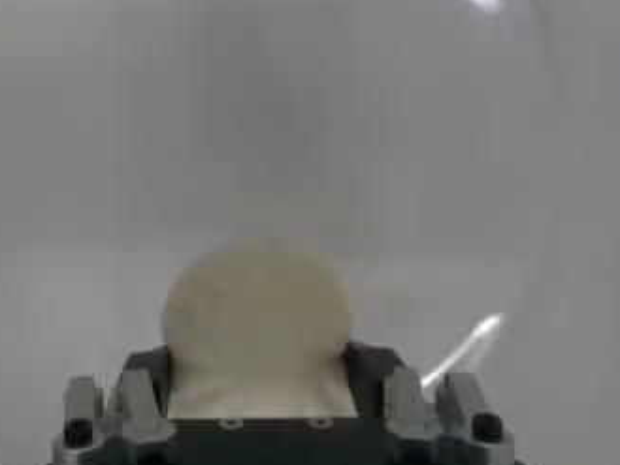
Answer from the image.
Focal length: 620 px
Question: I want to know how far the spot located at (2, 144) is from the camera. No need to be exact.
Answer: Maybe 9 in.

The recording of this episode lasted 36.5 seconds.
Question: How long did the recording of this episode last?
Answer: 36.5 seconds

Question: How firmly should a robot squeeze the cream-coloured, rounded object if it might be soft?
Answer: gently, with light pressure

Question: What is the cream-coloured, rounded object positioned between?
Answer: two gripper fingers

Question: How much distance separates the camera from point (415, 80)? No need to be exact.
Answer: Close to 12 in.

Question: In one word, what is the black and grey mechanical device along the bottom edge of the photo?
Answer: gripper

